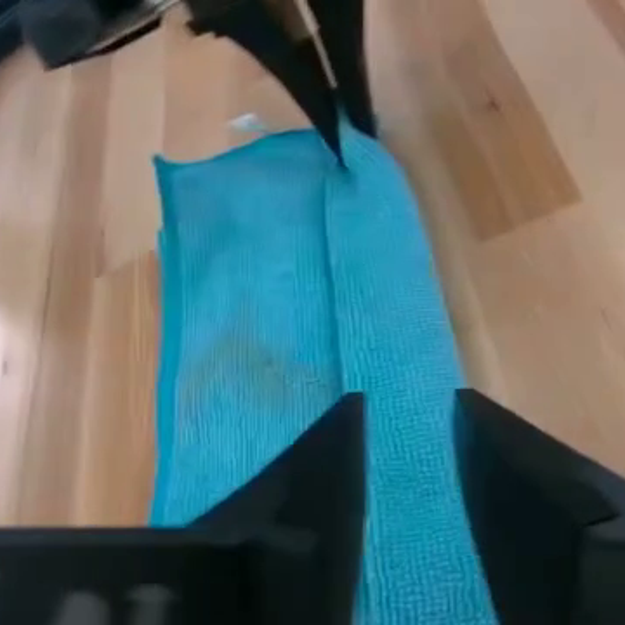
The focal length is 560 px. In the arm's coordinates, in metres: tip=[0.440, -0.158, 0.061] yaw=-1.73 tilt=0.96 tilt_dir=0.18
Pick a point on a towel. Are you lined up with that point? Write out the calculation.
Towel: at (304, 309)
Going straight down, the gripper lands at: (486, 490)
Gap right in the picture ≈ -0.056 m
Gap up in the picture ≈ 0.068 m
Picture right, in the arm's axes = (cos(yaw), sin(yaw)) = (cos(-1.73), sin(-1.73)) = (-0.159, -0.987)
Picture up, in the arm's axes = (-sin(yaw), cos(yaw)) = (0.987, -0.159)
Move = gap right × picture right + gap up × picture up = -0.056 × (-0.159, -0.987) + 0.068 × (0.987, -0.159) = (0.076, 0.044) m
Goal = tip + move = (0.440, -0.158) + (0.076, 0.044) = (0.516, -0.114) m
Length of the move = √(0.076² + 0.044²) = 0.088 m
Lined up (within 0.02 m)? 0.088 ≥ 0.02, so no
